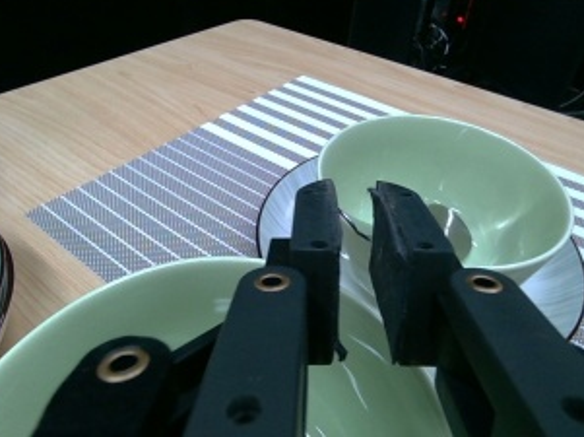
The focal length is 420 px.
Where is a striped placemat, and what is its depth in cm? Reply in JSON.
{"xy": [169, 208], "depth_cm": 28.9}
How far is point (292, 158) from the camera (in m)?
0.343
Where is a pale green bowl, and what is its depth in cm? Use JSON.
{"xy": [439, 156], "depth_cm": 25.5}
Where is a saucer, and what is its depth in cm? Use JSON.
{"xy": [555, 288], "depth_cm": 22.2}
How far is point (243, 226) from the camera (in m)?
0.279
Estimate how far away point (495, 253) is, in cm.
22.5
